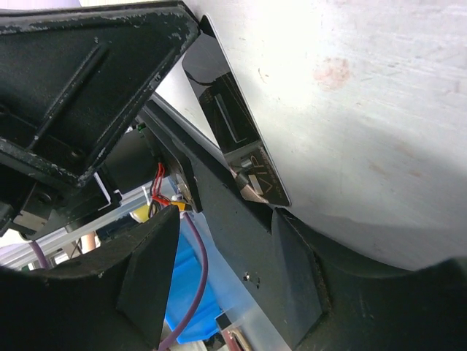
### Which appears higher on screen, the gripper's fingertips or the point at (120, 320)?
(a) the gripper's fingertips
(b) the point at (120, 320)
a

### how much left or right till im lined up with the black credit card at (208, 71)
0.8 centimetres to the left

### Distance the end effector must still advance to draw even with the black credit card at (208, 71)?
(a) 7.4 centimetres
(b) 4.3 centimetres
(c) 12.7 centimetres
b

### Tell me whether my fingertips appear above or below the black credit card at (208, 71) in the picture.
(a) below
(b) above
a

